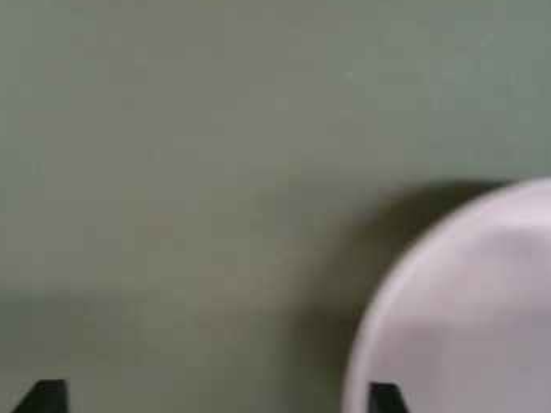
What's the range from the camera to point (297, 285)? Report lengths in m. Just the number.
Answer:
0.308
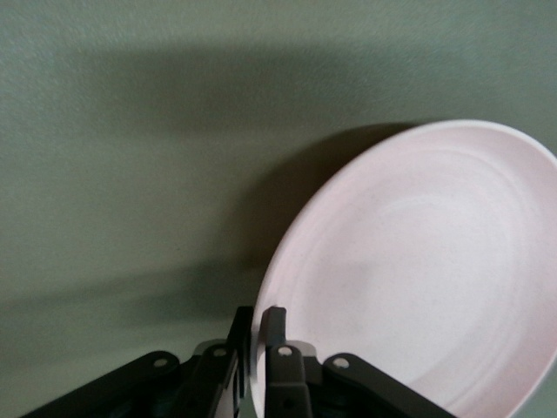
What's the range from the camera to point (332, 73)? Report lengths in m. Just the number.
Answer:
0.144
